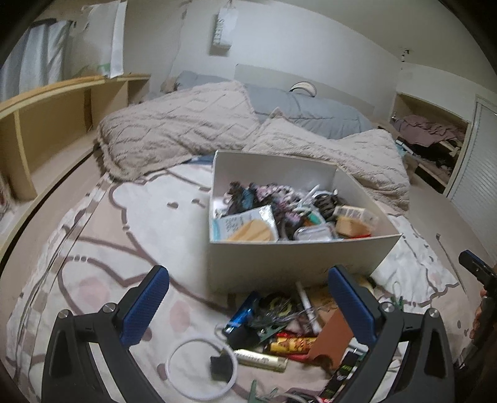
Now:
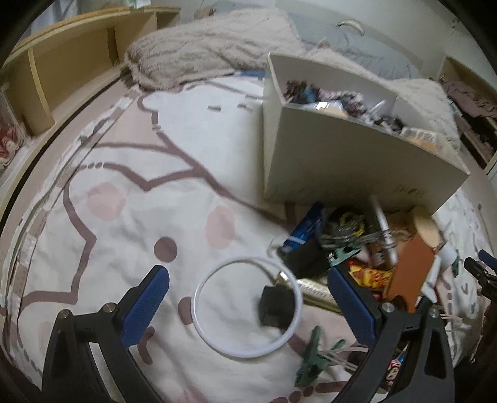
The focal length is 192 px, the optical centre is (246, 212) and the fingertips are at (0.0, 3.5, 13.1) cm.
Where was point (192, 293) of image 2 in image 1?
[165, 361]
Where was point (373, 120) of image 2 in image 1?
[300, 216]
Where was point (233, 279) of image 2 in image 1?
[192, 352]
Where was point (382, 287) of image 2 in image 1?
[308, 350]
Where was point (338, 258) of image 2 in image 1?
[267, 333]
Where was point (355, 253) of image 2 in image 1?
[281, 328]
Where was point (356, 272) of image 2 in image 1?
[282, 342]
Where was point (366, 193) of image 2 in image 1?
[292, 281]
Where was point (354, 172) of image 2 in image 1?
[275, 271]
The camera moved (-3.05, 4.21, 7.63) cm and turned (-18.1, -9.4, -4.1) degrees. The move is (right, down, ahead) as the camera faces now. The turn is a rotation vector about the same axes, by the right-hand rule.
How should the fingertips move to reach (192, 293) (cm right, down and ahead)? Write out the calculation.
In image 1: (165, 361)
Lens distortion: too large to triangulate
Depth by eye ≈ 13.6 cm
Right of the camera ≈ -4.2 cm
Down from the camera ≈ 6.3 cm
From the fingertips = (right, down, depth) - fingertips = (-4.2, 6.3, 13.6) - (0.0, 3.5, 13.1) = (-4.2, 2.8, 0.5) cm
Is that point where the fingertips would close? no
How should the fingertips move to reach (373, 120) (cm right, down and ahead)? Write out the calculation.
In image 1: (300, 216)
Lens distortion: too large to triangulate
Depth by eye ≈ 18.0 cm
Right of the camera ≈ 16.0 cm
Down from the camera ≈ -11.6 cm
From the fingertips = (right, down, depth) - fingertips = (16.0, -11.6, 18.0) - (0.0, 3.5, 13.1) = (16.0, -15.1, 4.9) cm
Is that point where the fingertips would close? no
